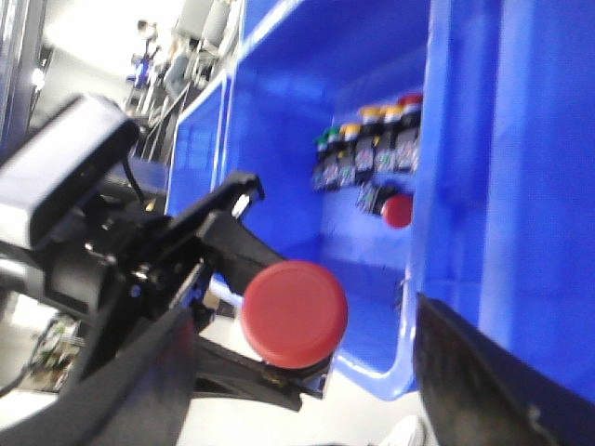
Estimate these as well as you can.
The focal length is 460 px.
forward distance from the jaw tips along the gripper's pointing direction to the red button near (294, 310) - 4.0 cm
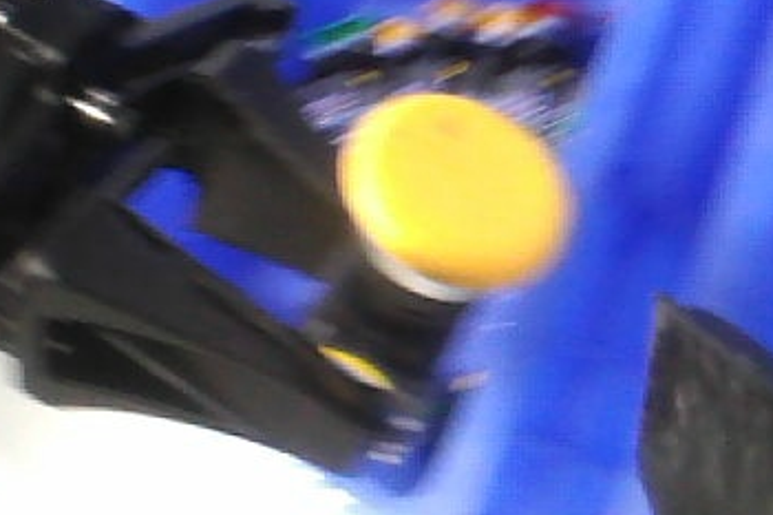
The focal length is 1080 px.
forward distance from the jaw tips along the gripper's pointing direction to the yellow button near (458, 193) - 6.5 cm
